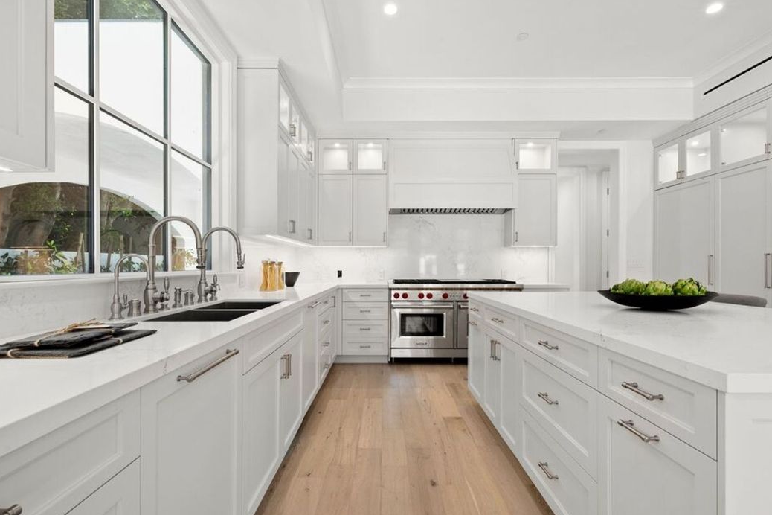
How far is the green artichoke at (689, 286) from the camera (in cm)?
149.0
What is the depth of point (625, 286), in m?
1.597
